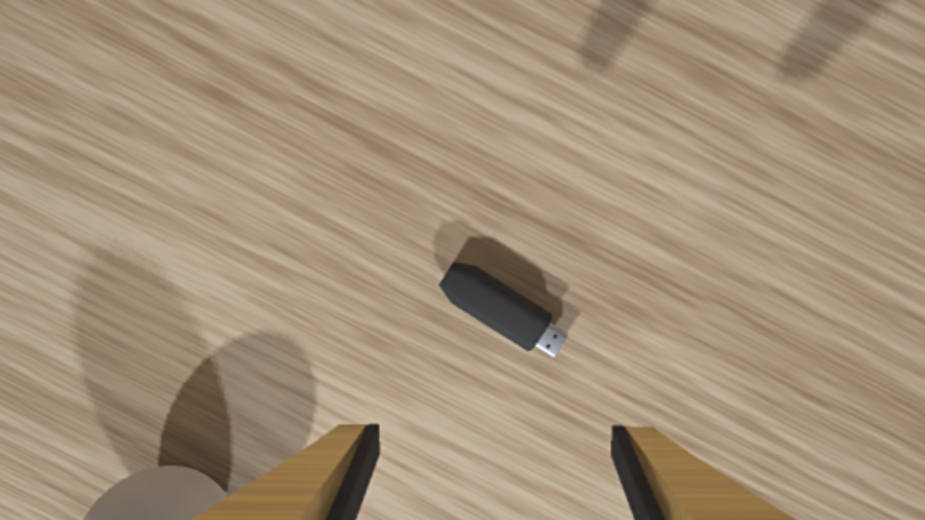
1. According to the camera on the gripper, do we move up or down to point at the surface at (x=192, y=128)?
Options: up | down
up
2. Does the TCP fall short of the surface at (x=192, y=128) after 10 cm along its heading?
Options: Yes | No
No
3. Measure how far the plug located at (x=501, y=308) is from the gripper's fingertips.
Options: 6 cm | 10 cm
6 cm
